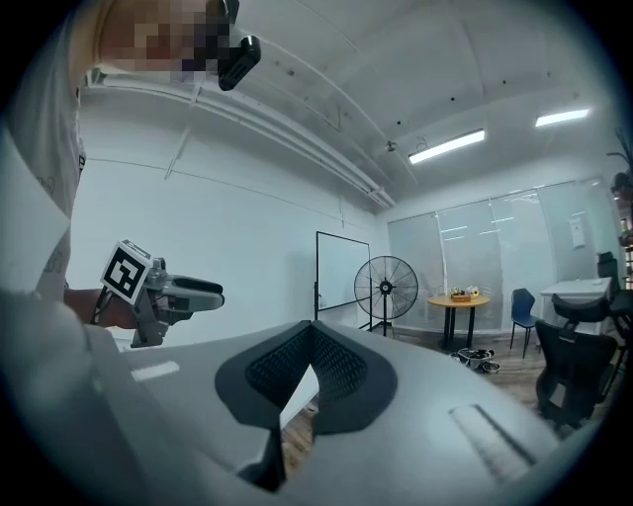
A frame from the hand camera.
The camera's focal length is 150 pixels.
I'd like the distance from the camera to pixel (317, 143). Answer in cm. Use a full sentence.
In camera coordinates, pixel (317, 143) has a depth of 151.6cm.
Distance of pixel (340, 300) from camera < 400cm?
yes
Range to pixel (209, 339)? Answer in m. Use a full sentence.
From the viewpoint of this photo, pixel (209, 339) is 1.044m away.
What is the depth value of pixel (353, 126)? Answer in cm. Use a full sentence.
In this image, the depth of pixel (353, 126) is roughly 211.9cm.
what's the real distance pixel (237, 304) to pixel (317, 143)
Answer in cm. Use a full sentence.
The real-world distance between pixel (237, 304) and pixel (317, 143) is approximately 192.4cm.
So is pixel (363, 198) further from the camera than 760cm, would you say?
no
